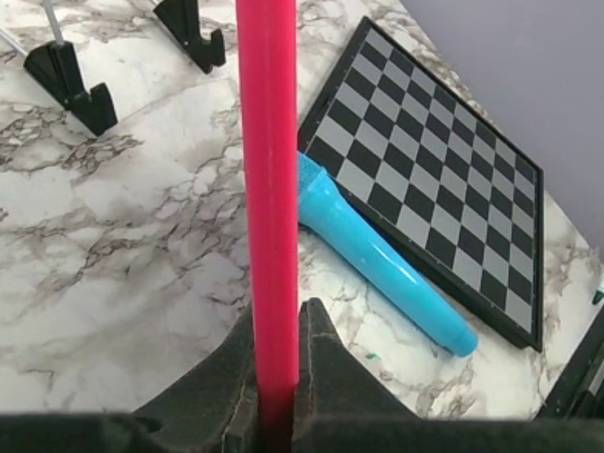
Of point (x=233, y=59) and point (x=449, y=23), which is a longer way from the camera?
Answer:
Point (x=449, y=23)
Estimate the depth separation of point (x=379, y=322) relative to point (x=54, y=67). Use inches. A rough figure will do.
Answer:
Approximately 3 in
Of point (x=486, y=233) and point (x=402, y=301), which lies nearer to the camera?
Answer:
Point (x=402, y=301)
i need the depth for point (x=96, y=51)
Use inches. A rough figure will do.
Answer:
Approximately 19 in
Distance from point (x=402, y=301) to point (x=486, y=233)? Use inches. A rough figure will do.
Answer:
Approximately 7 in
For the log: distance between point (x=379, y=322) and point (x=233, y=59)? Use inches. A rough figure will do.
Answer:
Approximately 11 in
